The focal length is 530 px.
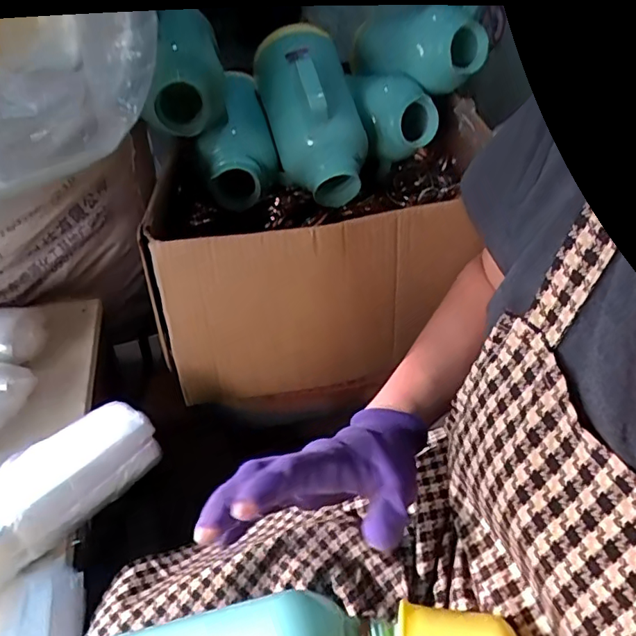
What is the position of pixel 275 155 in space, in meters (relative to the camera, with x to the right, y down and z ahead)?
(-0.066, -0.254, 0.833)

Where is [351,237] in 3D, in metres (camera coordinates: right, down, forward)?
(0.036, -0.086, 0.567)

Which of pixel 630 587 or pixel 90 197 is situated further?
pixel 90 197

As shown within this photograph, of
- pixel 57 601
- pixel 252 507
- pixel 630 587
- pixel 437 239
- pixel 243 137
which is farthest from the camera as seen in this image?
pixel 243 137

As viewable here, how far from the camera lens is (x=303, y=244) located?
1.809 feet

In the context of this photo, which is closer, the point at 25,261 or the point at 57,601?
the point at 57,601

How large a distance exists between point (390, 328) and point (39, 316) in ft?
1.395

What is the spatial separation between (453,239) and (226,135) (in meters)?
0.374

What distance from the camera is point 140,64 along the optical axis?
20.20 inches

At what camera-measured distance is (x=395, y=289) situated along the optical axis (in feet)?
2.028

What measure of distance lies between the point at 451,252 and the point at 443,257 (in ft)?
0.037

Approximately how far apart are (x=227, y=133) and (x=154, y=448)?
0.470 meters

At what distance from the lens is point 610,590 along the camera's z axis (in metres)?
0.227

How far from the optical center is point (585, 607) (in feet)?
0.778

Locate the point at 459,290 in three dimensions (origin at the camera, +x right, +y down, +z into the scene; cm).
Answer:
(13.4, -2.6, 50.5)

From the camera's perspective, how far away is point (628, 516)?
0.226m

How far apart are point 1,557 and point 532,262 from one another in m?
0.448

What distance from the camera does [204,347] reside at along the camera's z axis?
1.804 feet

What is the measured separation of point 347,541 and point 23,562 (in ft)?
0.873

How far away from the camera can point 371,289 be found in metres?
0.605

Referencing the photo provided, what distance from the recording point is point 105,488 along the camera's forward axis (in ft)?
1.586

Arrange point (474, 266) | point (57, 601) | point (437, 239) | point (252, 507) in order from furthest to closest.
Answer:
point (437, 239) → point (474, 266) → point (57, 601) → point (252, 507)

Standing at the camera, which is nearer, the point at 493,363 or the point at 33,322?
the point at 493,363
